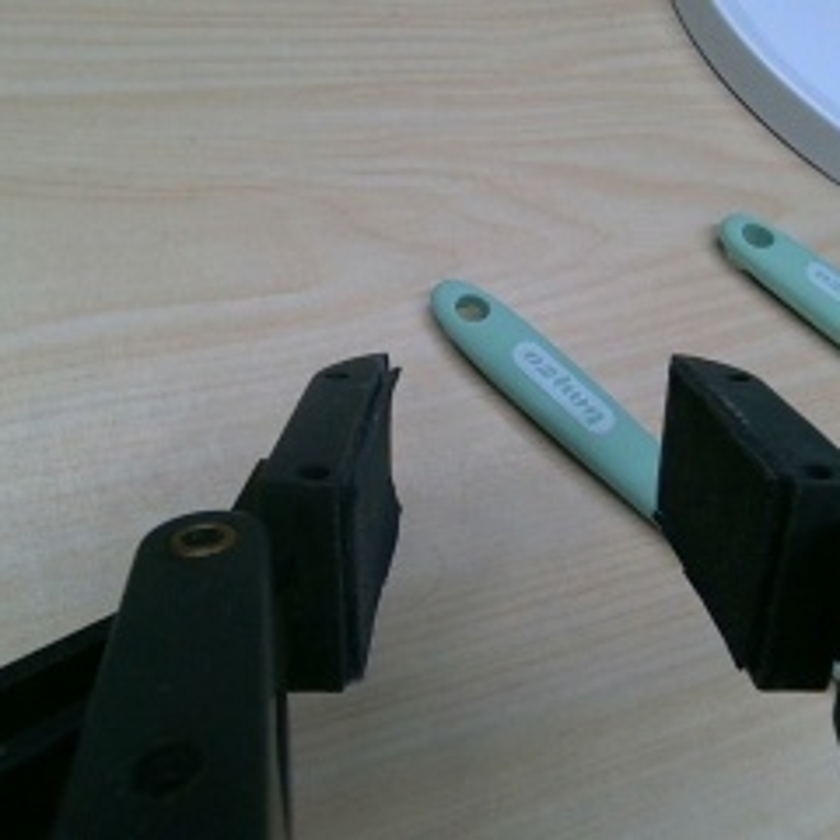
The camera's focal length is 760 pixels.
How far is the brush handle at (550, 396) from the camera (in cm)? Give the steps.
Actual span ≈ 1.3 cm
Opposite edges: (533, 416), (575, 369)
Apparent span = sqrt((575 - 533)^2 + (416 - 369)^2) = 63 px
Distance = focal length * actual span / apparent span = 760 * 1.3 / 63 = 15.7 cm
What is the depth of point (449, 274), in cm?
16.6
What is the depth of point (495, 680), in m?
0.127
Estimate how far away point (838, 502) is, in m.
0.077
